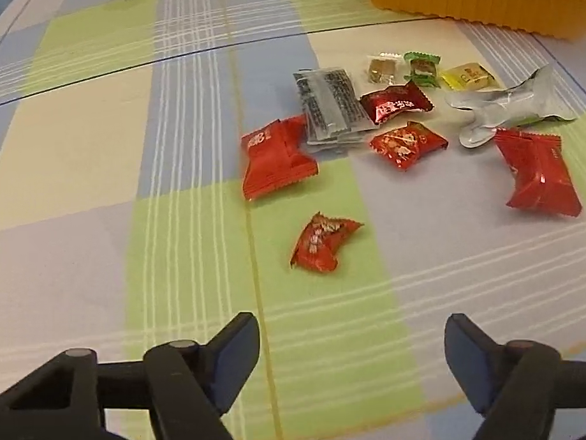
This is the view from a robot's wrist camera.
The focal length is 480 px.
If a cloth were dragged sideways across the view toward the right, which would be the final one it met, the small red candy at x=322, y=241 or the silver pouch? -> The silver pouch.
If the photo were rotated 90 degrees clockwise, which would be further left: the silver pouch or the small red candy at x=322, y=241? -> The small red candy.
For a person facing the camera, which one is on their right, the small red candy at x=322, y=241 or the silver pouch? -> The small red candy.
